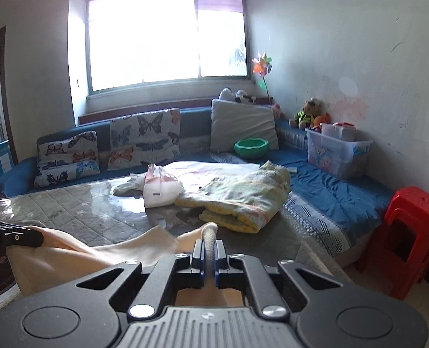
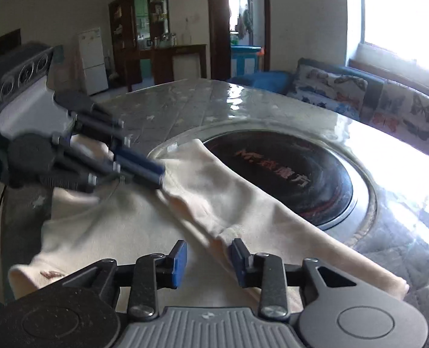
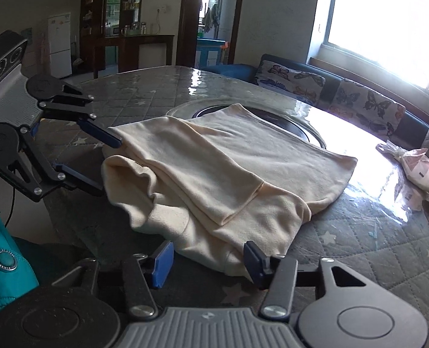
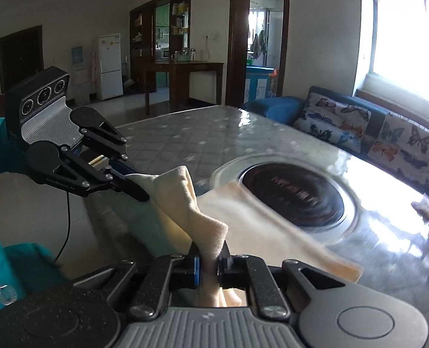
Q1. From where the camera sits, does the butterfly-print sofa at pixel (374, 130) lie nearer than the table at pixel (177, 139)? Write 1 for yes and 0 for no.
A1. 0

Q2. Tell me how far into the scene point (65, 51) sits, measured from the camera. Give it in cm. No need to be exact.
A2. Roughly 343 centimetres.

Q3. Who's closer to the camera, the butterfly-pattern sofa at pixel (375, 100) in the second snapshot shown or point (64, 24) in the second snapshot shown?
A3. The butterfly-pattern sofa at pixel (375, 100) in the second snapshot shown.

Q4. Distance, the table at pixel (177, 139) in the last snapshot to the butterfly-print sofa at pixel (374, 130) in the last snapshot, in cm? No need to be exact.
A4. Roughly 172 centimetres.

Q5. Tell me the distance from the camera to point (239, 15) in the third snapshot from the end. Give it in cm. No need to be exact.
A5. Roughly 338 centimetres.

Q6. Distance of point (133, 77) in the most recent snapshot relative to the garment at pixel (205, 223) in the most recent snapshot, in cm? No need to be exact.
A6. Roughly 523 centimetres.

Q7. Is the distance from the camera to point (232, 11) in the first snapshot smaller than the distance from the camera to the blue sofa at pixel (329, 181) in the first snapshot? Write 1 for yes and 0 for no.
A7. 0

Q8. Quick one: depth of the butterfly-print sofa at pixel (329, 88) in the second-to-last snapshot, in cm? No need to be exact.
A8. Roughly 167 centimetres.

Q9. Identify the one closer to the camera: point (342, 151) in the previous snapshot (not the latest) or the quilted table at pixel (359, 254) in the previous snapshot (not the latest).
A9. The quilted table at pixel (359, 254) in the previous snapshot (not the latest).

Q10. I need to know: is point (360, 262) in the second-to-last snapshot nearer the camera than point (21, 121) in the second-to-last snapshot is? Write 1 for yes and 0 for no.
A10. 0

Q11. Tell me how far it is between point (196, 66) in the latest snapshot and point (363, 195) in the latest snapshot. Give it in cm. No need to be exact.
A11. Roughly 286 centimetres.

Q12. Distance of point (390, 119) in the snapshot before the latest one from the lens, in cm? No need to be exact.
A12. Roughly 138 centimetres.

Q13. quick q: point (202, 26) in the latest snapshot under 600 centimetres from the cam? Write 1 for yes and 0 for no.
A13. 1

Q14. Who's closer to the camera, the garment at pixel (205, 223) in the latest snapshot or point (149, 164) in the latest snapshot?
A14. The garment at pixel (205, 223) in the latest snapshot.

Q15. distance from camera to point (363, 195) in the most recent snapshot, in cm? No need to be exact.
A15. Roughly 44 centimetres.

